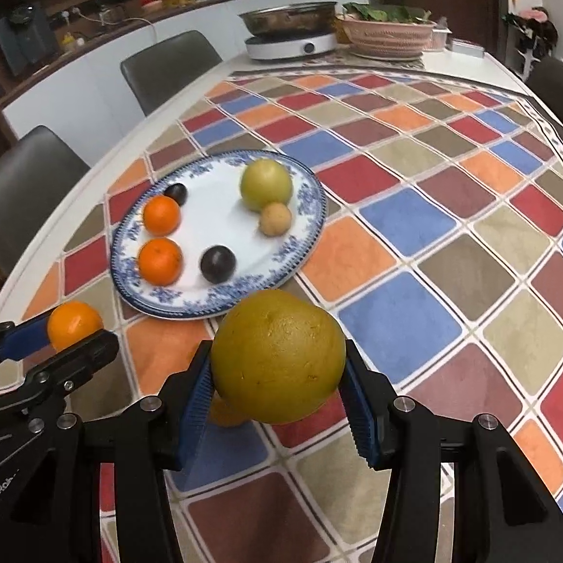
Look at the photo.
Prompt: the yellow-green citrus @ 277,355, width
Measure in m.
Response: 0.047 m

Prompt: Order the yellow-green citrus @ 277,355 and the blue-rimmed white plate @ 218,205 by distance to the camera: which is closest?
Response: the yellow-green citrus

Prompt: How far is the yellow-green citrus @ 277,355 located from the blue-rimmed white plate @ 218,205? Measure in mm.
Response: 238 mm

